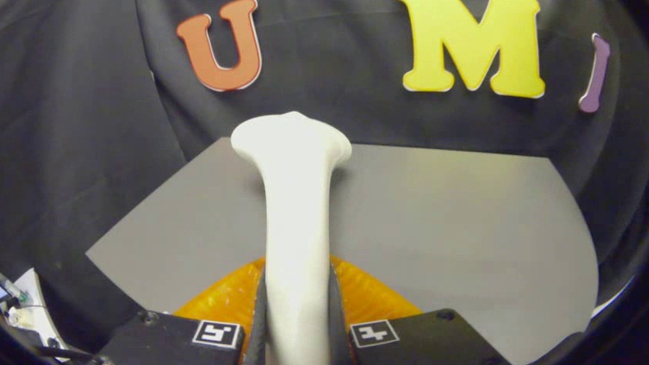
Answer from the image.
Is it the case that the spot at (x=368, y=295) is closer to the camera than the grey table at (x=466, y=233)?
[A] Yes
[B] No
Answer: A
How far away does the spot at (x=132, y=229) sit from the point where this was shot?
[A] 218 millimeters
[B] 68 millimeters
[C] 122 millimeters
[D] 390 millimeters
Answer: A
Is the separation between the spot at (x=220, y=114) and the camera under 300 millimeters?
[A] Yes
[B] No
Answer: B
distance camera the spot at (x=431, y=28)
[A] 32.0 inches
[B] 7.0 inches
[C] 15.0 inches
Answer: C
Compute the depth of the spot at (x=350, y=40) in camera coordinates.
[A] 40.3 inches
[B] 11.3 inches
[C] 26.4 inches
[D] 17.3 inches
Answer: D
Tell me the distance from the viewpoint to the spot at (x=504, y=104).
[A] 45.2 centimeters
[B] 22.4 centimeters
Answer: A
